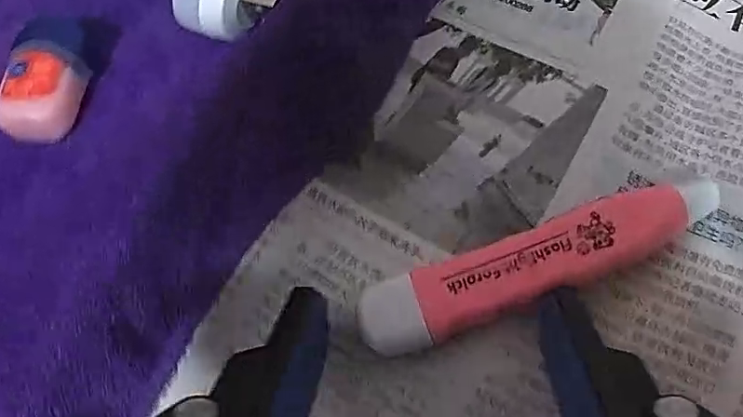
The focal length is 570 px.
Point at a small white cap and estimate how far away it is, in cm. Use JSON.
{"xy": [394, 327], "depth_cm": 11.8}
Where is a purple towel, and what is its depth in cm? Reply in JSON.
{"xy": [26, 285], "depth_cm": 13.3}
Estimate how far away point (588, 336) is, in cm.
9.6
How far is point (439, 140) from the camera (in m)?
0.15
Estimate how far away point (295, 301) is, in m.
0.11
